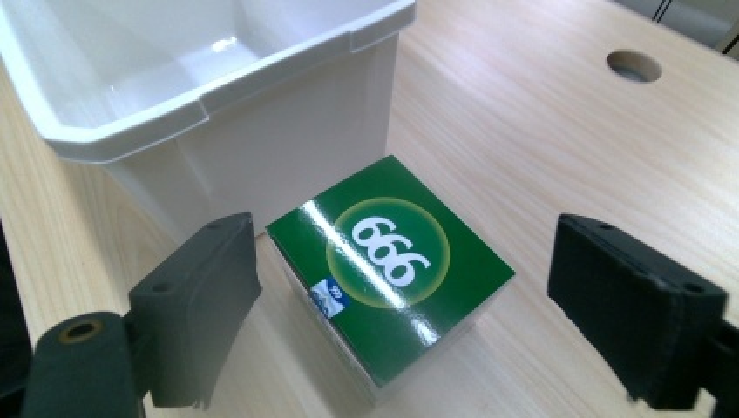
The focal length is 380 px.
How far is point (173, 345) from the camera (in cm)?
6.6
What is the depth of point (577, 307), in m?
0.089
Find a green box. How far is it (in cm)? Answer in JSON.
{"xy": [389, 277], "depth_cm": 16.0}
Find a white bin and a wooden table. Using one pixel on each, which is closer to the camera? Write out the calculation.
White bin: at (210, 96), depth ≈ 14.9 cm
Wooden table: at (539, 164), depth ≈ 29.6 cm
Depths: 14.9 < 29.6
Closer to the camera: white bin
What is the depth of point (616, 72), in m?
0.364
